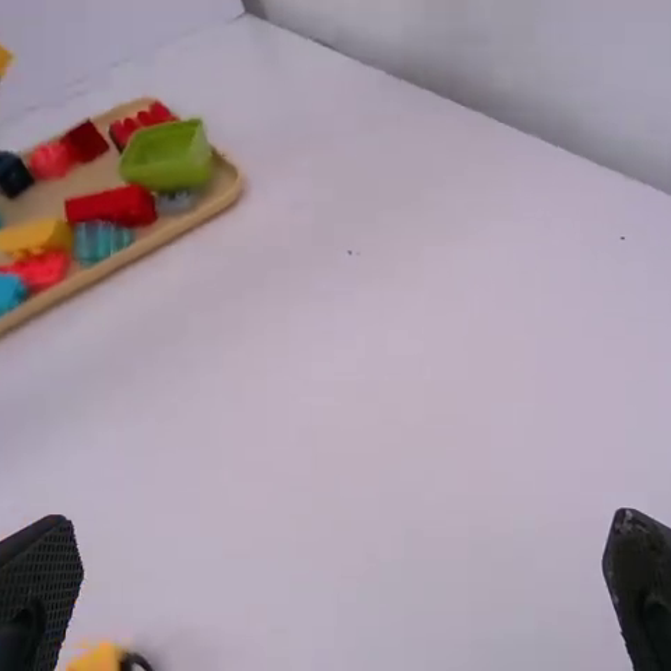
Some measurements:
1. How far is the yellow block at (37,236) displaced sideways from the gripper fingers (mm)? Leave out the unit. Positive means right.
-239
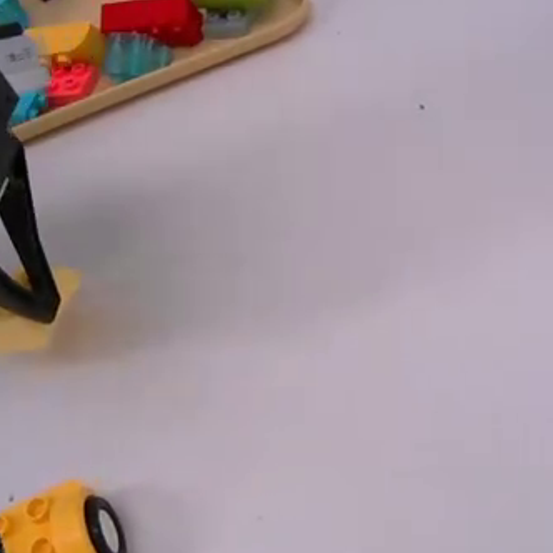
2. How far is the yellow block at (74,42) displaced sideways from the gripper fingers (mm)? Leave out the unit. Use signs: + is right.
-162
